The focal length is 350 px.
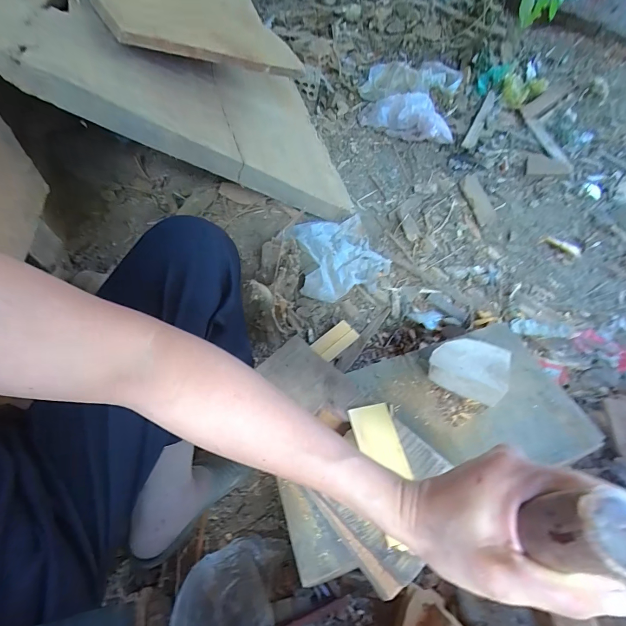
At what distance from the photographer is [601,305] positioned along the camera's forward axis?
2.601 feet

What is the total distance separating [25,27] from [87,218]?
0.44 metres

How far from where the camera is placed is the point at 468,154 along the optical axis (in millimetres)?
1059

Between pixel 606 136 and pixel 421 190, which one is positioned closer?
pixel 421 190

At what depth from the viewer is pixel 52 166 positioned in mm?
1007

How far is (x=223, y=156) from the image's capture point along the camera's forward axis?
70.0cm

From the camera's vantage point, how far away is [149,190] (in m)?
0.98

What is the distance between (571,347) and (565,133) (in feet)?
2.87

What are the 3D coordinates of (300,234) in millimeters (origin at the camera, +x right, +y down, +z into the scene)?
(-30, -181, 813)

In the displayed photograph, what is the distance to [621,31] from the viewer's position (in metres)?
1.35

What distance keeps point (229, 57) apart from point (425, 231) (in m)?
0.59

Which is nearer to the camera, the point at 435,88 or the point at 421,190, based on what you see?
the point at 421,190

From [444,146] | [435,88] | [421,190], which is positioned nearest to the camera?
[421,190]

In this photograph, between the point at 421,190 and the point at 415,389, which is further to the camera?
the point at 421,190

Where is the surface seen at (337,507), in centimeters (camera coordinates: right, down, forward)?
(2.6, 21.0, 37.9)

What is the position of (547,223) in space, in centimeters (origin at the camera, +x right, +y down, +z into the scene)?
(64.9, -24.8, 97.0)

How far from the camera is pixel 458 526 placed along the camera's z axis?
199mm

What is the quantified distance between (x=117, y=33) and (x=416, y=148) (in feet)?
2.72

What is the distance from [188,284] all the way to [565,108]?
4.909 ft

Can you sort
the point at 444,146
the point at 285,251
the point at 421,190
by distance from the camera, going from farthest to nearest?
1. the point at 444,146
2. the point at 421,190
3. the point at 285,251

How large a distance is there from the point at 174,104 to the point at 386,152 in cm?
65.9

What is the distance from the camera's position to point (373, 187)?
3.331ft

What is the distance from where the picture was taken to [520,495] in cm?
18.6
